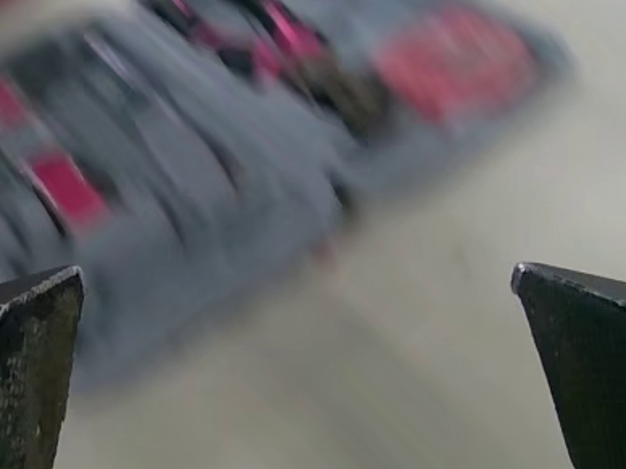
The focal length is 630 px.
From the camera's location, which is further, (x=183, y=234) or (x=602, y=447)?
(x=183, y=234)

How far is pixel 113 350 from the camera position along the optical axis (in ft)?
0.636

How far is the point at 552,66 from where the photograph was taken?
11.07 inches

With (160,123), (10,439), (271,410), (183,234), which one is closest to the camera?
(10,439)

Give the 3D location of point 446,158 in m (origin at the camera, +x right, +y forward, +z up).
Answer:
(0.050, 0.248, 0.029)

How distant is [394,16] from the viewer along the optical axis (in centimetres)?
31.5

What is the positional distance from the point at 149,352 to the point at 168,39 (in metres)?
0.179

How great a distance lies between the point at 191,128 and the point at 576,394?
210 millimetres

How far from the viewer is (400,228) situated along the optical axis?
0.239 meters

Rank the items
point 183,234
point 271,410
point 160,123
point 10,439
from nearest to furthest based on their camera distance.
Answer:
point 10,439
point 271,410
point 183,234
point 160,123

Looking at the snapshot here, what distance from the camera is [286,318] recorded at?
21.5 centimetres

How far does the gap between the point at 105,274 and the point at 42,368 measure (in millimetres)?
145

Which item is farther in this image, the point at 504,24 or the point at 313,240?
the point at 504,24

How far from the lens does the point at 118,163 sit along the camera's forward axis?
0.253m

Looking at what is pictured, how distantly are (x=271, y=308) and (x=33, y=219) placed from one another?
99mm

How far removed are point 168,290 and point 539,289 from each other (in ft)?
0.466

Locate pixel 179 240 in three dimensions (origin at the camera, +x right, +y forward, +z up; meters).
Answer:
(-0.049, 0.227, -0.002)

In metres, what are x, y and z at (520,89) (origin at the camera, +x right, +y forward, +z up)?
(0.083, 0.267, 0.058)

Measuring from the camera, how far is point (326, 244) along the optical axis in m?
0.221

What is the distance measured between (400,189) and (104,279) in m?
0.112

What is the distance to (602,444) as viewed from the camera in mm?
82

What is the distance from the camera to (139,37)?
31.4 centimetres

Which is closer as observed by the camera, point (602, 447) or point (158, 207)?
point (602, 447)
